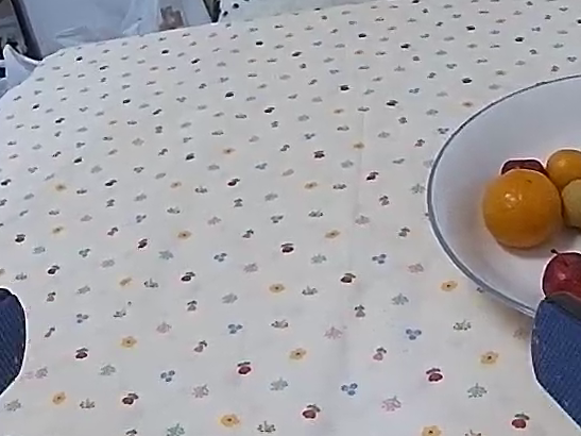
Is the small orange fruit at x=519, y=203 too wide to go between the gripper's fingers at their full opening of 2 centimeters?
(A) Yes
(B) No
Answer: (A)
What is the camera-frame offset (left/right, up/down, forward/back) of the small orange fruit at x=519, y=203 relative to the white bowl at x=549, y=117?
(A) 4.0 centimeters to the right / 4.0 centimeters up / 7.0 centimeters back
(B) 4.0 centimeters to the right / 4.0 centimeters down / 7.0 centimeters back
(C) 4.0 centimeters to the left / 4.0 centimeters up / 7.0 centimeters back
(D) 4.0 centimeters to the left / 4.0 centimeters down / 7.0 centimeters back
Answer: (D)
